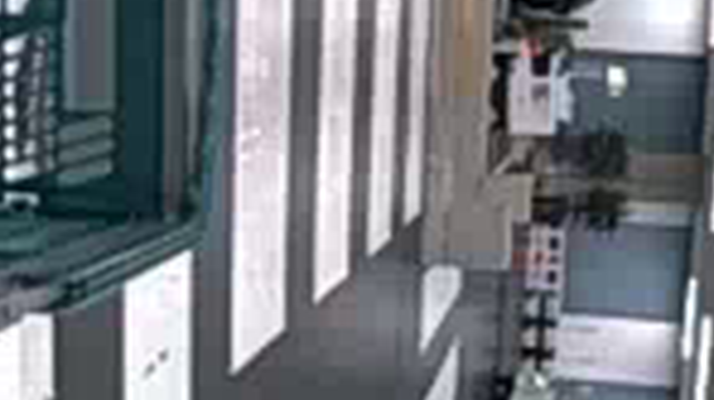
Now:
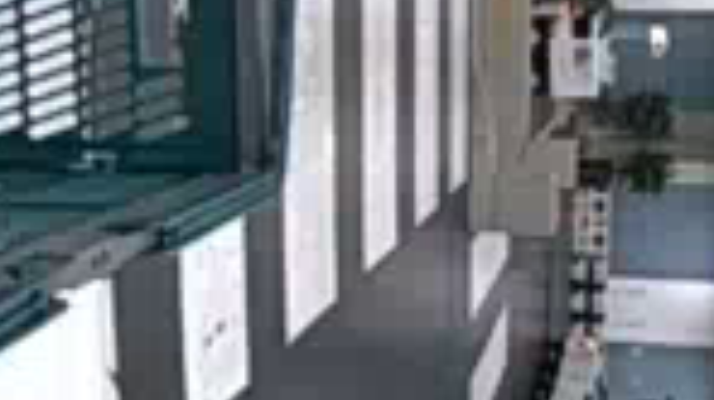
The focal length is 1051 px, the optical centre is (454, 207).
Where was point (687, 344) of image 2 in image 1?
[637, 383]
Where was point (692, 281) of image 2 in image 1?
[643, 320]
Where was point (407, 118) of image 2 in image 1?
[363, 149]
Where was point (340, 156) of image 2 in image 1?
[292, 186]
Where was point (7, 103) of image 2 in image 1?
out of view
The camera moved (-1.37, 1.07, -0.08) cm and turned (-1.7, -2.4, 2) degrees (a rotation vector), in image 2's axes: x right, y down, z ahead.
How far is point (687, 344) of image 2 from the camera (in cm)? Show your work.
In image 1: (637, 383)
Lens distortion: small
With the camera's turn undone = (637, 383) rotated by (1.7, 2.4, -2) degrees = (687, 345)
Shift in y = 345 - 344 = 1 px, too small to triangulate
Estimated depth: about 1388.0 cm
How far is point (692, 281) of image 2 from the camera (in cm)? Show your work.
In image 1: (643, 320)
Lens distortion: small
With the camera's turn undone = (643, 320) rotated by (1.7, 2.4, -2) degrees = (692, 282)
Shift in y = 282 - 281 = 1 px, too small to triangulate
Estimated depth: about 1390.5 cm
